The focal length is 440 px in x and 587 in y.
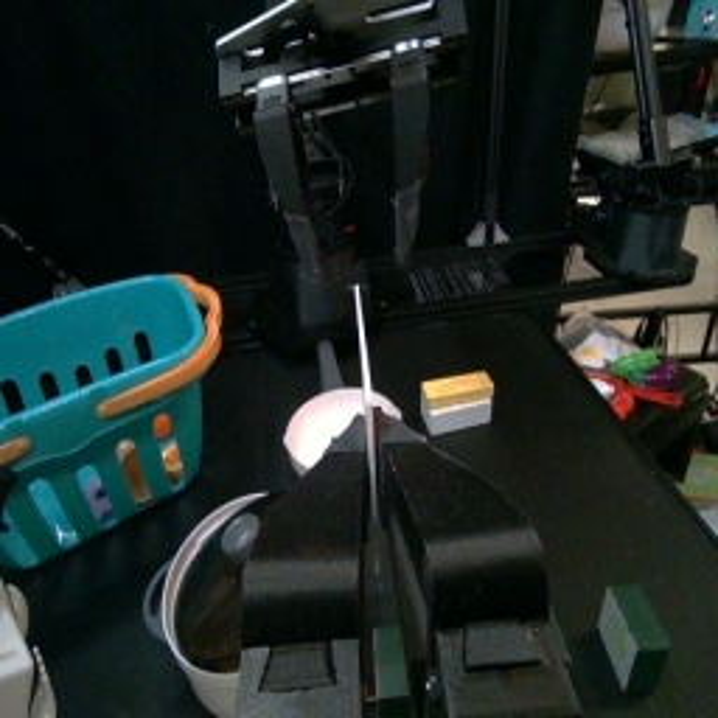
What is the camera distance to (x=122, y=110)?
65.8 centimetres

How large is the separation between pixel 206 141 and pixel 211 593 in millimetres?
573

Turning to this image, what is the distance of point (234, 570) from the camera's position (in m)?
0.269

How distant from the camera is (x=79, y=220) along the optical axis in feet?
2.311

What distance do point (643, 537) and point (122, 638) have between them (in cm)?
39.3

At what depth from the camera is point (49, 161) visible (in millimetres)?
669

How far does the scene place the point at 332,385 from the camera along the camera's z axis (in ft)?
1.490

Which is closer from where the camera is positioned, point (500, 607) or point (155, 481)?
point (500, 607)

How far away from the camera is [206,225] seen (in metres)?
0.728

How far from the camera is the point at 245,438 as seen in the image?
1.487ft

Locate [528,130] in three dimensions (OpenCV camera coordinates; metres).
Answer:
(0.275, -0.269, 0.670)

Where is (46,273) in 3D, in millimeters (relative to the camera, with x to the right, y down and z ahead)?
(-487, -106, 690)

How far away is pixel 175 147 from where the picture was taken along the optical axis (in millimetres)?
683

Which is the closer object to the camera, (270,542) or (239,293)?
(270,542)

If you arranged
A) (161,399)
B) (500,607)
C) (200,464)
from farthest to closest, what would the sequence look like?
(200,464), (161,399), (500,607)

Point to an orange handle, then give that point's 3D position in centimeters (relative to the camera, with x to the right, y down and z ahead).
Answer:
(107, 402), at (-18.3, 2.3, 32.6)

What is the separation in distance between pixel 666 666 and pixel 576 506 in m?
0.104

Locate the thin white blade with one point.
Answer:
[366, 396]

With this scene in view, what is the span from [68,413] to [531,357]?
0.464m
